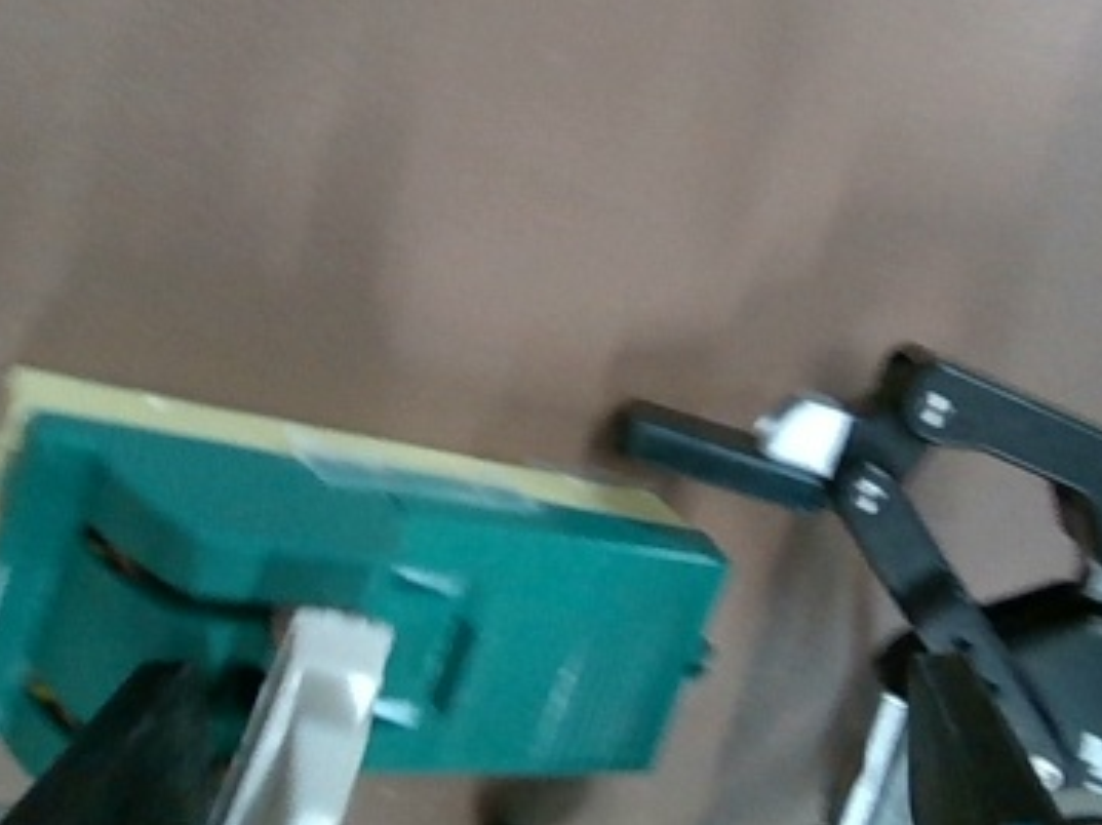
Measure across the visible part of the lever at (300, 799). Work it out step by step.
Real size ≈ 1.4 cm
Opposite edges: (232, 773), (344, 817)
Size in the image = √((344 - 232)² + (817 - 773)²) = 120 px
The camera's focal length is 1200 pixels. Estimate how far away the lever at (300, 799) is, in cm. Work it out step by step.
Distance = focal length · real size / size in the image = 1200 · 1.4 / 120 = 14.0 cm
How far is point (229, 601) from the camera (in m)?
0.15
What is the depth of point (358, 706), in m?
0.14
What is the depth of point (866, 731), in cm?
22.8
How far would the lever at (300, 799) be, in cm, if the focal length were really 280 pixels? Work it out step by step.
Distance = focal length · real size / size in the image = 280 · 1.4 / 120 = 3.3 cm
